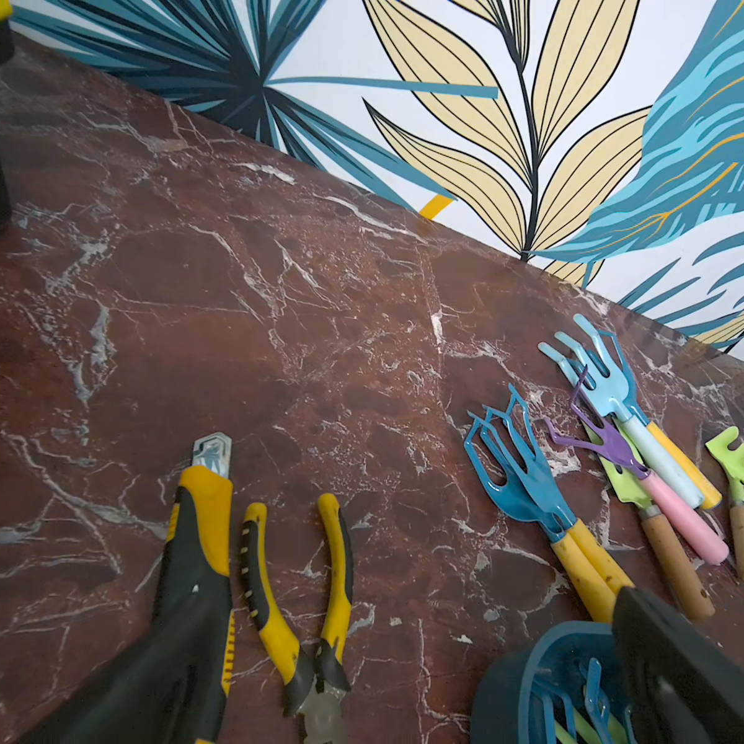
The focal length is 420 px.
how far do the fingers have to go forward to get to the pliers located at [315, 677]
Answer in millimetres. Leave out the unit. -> 60
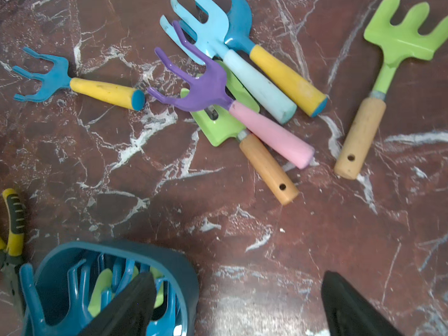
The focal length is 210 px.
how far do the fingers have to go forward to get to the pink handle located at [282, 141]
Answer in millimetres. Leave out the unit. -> 147
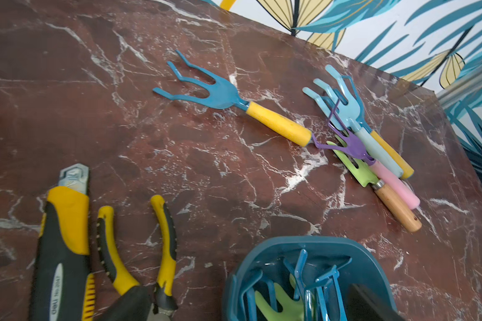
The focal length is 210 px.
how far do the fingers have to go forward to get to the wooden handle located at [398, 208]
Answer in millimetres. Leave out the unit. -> 210
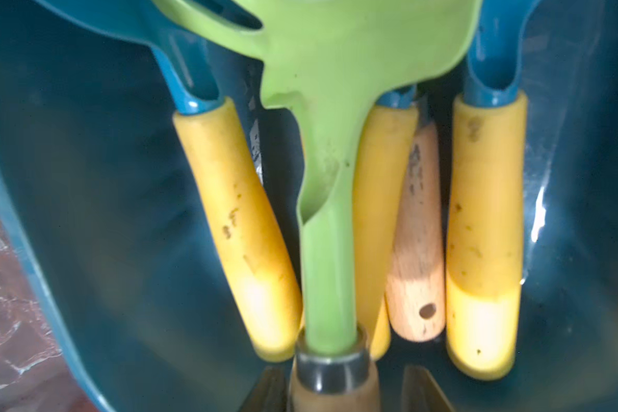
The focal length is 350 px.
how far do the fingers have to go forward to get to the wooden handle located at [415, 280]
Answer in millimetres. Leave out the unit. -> 30
